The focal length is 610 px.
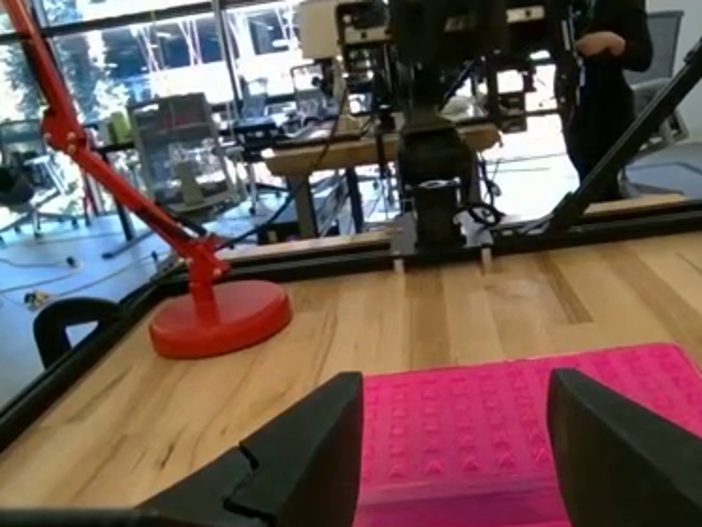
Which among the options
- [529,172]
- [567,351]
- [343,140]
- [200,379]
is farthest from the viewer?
[529,172]

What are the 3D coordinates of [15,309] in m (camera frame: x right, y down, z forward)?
(-1.977, 0.278, 3.765)

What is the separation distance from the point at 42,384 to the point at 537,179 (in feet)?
10.252

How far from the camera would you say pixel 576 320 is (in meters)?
0.538

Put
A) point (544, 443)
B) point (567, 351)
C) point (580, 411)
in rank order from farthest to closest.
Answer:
point (567, 351)
point (544, 443)
point (580, 411)

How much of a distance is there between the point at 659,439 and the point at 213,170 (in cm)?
382.7

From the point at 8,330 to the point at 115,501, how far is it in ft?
11.447

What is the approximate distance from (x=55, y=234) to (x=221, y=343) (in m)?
5.106

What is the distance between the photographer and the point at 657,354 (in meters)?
0.340

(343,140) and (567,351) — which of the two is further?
(343,140)

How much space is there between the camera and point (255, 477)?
0.220ft

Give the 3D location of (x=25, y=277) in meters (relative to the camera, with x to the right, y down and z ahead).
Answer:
(-2.109, 0.097, 4.140)

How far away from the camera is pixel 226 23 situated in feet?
14.149

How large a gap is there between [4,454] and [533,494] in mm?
420

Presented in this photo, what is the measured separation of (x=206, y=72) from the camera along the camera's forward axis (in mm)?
4425

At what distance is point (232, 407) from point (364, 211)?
2755 millimetres

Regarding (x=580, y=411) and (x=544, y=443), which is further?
(x=544, y=443)

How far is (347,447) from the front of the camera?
0.088 meters

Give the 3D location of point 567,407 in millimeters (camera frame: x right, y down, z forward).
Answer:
(34, 22, 91)

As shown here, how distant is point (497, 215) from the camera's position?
780 millimetres

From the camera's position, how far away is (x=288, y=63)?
432.9cm

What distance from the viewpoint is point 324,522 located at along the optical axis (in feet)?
0.251

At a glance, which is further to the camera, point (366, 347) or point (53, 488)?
point (366, 347)
